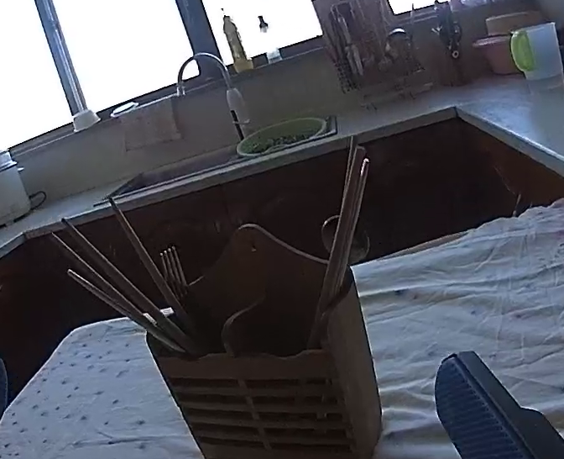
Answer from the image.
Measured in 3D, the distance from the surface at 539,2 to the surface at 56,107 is two hundred fourteen centimetres.
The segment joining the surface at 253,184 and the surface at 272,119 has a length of fifty-four centimetres.
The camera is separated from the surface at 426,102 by one hundred fifty-one centimetres.
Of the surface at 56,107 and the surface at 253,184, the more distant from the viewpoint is the surface at 56,107.
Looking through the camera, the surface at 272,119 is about one hundred ninety-three centimetres away.
